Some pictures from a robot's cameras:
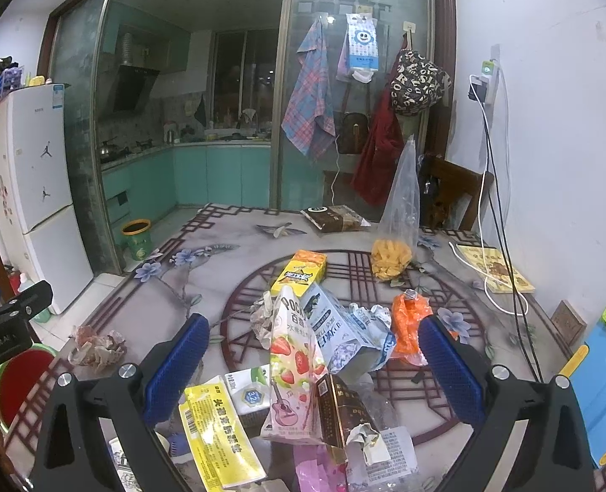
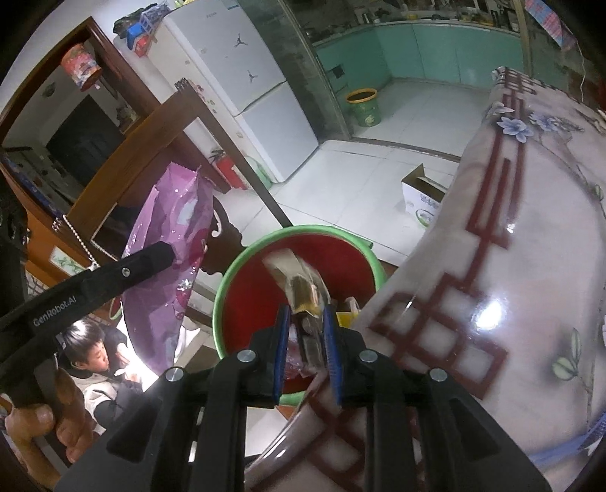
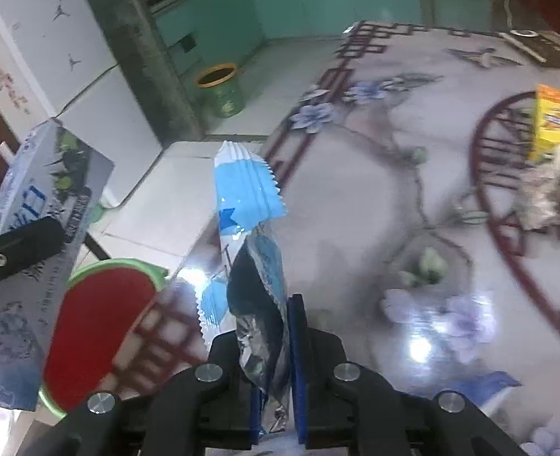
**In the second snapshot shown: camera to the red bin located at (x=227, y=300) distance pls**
33.7 cm

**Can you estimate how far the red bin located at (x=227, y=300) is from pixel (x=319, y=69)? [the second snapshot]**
151.7 cm

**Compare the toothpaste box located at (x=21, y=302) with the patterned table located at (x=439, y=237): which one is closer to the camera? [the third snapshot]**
the toothpaste box

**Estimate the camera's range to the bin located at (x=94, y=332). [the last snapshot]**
48.5 cm

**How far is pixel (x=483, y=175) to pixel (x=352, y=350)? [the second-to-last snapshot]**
21.4 cm

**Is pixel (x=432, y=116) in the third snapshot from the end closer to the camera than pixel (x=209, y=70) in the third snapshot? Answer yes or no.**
yes

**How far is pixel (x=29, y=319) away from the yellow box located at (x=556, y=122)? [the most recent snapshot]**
46.4 cm

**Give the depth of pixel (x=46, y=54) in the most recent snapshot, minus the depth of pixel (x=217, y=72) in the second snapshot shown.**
15.3 cm

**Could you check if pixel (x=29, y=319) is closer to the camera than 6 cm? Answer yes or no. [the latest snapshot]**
no

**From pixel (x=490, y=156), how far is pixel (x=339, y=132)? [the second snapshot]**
164.4 cm

